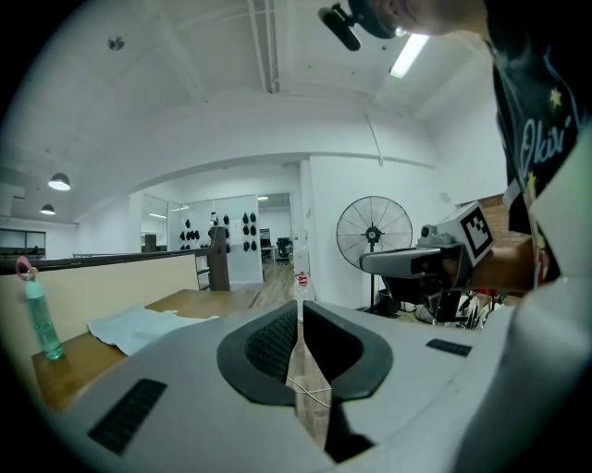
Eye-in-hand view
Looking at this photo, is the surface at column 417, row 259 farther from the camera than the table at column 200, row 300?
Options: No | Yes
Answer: No
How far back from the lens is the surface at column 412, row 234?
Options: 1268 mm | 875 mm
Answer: 1268 mm
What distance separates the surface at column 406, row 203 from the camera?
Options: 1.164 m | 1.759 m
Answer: 1.759 m
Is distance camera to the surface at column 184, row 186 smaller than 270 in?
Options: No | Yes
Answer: Yes
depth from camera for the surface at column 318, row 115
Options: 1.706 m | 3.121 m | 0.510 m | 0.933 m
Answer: 1.706 m
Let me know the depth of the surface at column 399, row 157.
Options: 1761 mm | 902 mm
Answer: 1761 mm
